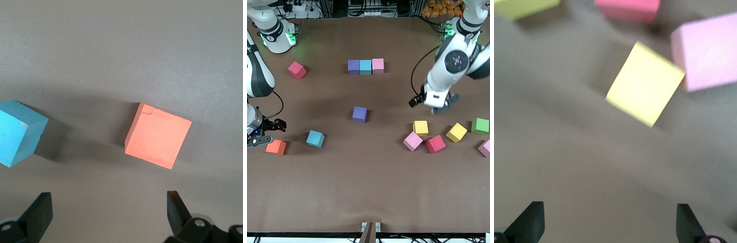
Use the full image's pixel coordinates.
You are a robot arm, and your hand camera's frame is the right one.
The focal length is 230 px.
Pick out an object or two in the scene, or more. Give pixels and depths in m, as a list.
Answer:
- yellow block (645, 84): 0.228 m

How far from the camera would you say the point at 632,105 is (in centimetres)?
23.3

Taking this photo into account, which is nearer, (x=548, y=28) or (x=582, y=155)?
(x=548, y=28)

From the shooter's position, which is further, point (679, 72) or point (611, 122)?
point (611, 122)

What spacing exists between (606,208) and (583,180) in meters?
0.056

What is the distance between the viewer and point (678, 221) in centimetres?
14.1

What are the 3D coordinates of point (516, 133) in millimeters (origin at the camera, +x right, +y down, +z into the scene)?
(-134, 16, 310)

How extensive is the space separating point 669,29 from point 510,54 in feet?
0.643

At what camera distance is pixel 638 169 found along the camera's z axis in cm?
31.6

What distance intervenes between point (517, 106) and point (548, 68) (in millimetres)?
65

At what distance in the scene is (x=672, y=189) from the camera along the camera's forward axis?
1.053 feet

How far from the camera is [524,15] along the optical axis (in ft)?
0.889

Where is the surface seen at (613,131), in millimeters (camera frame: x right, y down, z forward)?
(-2, 14, 303)

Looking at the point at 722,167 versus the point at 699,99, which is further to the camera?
the point at 722,167

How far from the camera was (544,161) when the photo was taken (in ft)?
1.045

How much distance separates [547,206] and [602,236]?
0.099m

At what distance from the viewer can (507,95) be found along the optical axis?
29.8cm

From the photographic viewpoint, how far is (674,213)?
33.1 cm
